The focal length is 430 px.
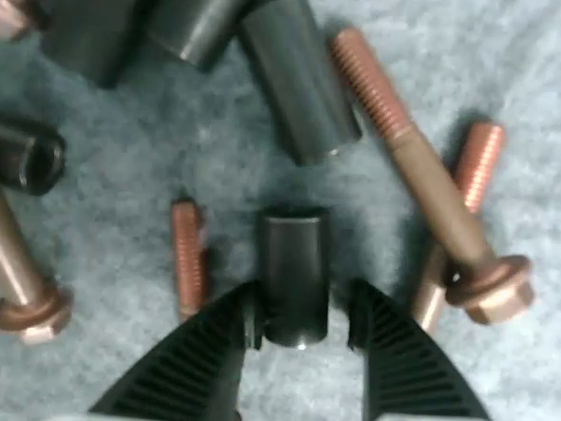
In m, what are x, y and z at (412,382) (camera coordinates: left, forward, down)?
(-0.026, 0.085, 0.034)

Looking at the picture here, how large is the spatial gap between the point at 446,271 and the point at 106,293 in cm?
8.9

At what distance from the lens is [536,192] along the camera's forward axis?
99 millimetres

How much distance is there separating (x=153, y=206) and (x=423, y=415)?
0.251ft

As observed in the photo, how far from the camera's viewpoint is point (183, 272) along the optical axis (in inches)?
4.36

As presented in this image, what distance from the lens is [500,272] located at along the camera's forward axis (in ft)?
0.305

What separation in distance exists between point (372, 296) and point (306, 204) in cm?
2.9

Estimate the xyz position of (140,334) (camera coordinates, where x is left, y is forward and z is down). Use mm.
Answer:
(39, 120, 34)

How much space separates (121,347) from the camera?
122 mm

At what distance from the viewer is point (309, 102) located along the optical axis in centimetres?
9.1

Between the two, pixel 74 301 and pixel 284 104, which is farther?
pixel 74 301

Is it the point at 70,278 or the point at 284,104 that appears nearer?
the point at 284,104

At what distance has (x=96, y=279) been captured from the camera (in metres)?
0.116

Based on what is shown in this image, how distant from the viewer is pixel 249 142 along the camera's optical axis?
0.103 m

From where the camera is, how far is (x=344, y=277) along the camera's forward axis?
11.3 cm

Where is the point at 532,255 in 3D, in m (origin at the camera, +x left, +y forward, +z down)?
(-0.062, 0.104, 0.011)

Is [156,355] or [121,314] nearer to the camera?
[156,355]

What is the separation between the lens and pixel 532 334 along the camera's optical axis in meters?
0.110

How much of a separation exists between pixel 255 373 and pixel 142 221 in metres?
0.054

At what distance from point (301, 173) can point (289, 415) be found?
0.072m
